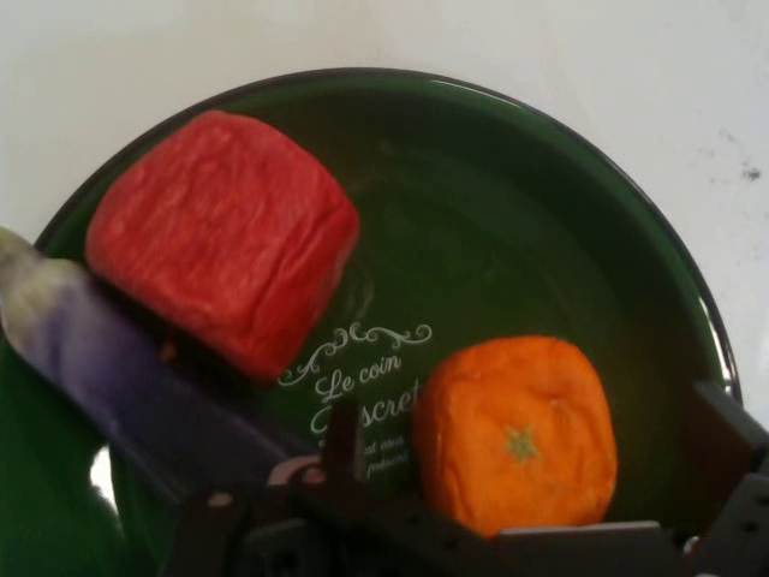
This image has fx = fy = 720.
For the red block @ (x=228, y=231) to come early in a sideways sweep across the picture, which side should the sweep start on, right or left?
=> left
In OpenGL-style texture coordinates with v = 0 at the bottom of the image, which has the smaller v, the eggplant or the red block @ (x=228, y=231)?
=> the eggplant
